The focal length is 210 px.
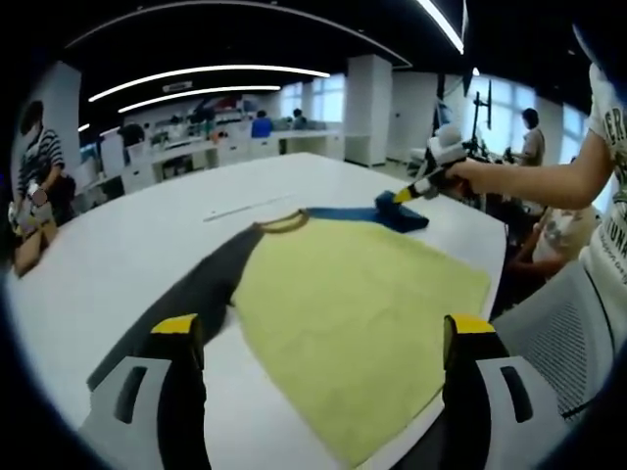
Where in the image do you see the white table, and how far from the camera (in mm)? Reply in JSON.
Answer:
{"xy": [147, 245], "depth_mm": 350}

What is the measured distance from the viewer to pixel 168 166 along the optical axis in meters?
3.52

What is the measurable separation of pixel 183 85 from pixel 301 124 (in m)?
3.91

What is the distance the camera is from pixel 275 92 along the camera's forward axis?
17.789ft

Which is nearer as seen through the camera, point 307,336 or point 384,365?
point 384,365

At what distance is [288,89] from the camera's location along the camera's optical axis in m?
5.43

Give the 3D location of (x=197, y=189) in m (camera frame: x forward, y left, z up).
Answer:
(0.655, 0.458, 0.151)

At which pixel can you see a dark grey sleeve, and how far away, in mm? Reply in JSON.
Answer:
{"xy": [180, 308], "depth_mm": 229}

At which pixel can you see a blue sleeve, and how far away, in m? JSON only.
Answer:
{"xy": [392, 214], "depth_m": 0.447}

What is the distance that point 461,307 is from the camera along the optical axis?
9.67 inches

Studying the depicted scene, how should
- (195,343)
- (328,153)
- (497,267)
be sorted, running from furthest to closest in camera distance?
(328,153), (497,267), (195,343)

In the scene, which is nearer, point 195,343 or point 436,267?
point 195,343

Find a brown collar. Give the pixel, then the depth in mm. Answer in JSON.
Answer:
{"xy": [284, 222], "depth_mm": 450}

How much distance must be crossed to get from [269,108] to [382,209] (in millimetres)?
6436

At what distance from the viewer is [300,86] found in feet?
17.13

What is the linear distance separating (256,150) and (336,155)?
53.49 inches

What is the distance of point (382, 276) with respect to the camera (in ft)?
1.02

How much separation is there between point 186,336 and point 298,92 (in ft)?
22.20

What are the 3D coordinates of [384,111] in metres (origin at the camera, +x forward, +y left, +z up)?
(3.911, -1.376, 2.640)

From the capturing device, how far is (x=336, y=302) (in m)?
0.27

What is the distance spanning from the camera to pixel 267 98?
17.527 ft
